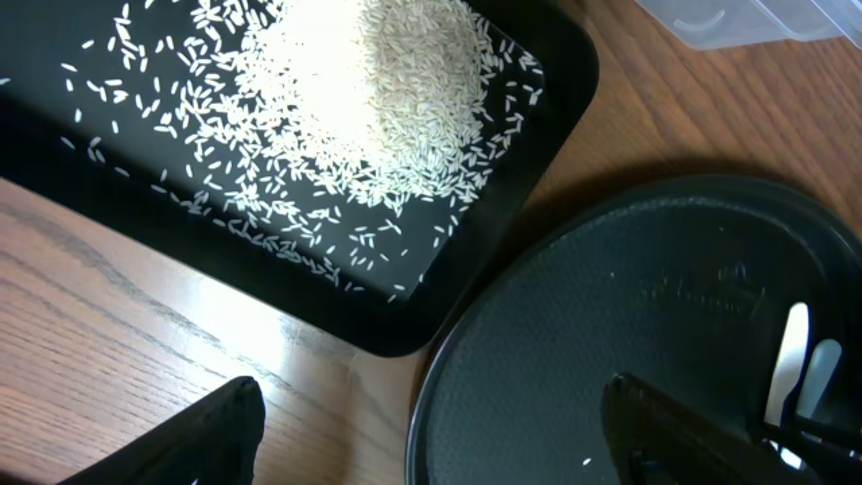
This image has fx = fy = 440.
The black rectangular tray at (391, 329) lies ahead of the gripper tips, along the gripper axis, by 5.1 inches.
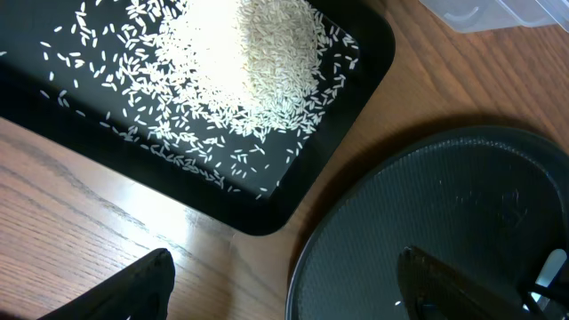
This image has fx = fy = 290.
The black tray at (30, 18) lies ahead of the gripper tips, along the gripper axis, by 5.9 inches.
